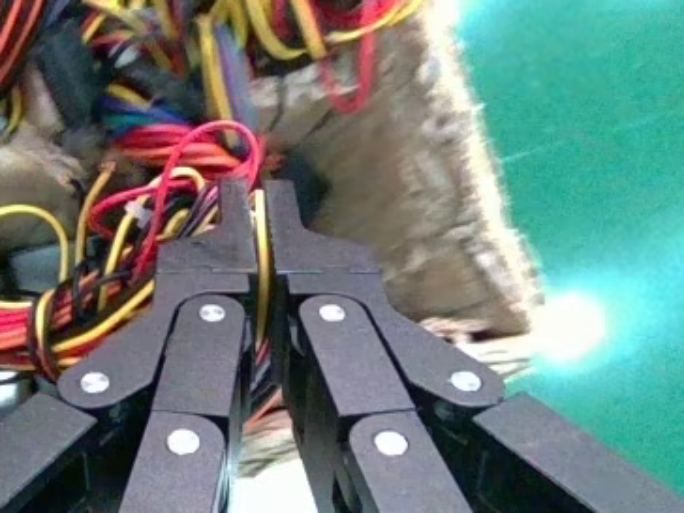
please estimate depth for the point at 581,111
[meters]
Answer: 1.734 m, roughly.
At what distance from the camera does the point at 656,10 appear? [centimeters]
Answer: Depth: 190.7 cm.
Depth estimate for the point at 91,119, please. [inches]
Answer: Around 7.7 in.
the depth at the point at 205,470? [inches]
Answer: 3.3 in or so.
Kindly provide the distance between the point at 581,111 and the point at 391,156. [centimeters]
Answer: 158.5 cm
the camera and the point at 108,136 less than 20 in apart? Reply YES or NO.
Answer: YES
